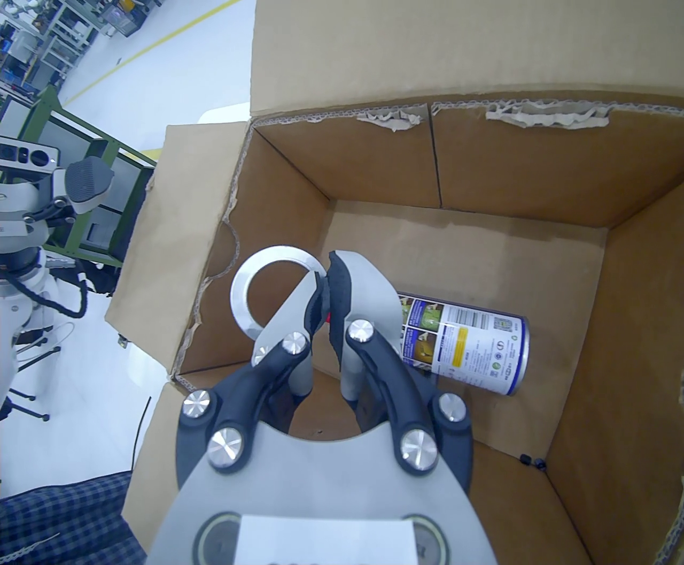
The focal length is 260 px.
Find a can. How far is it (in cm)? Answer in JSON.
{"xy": [481, 348], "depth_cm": 18.6}
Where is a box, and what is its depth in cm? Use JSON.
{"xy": [499, 153], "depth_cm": 16.3}
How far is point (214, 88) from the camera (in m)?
1.76
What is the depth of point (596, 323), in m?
0.19
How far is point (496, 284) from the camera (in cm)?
24.6
